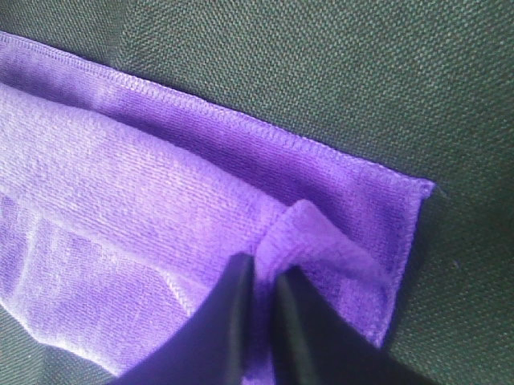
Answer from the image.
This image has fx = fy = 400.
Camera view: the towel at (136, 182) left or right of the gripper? Left
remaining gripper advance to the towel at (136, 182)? 3.8cm
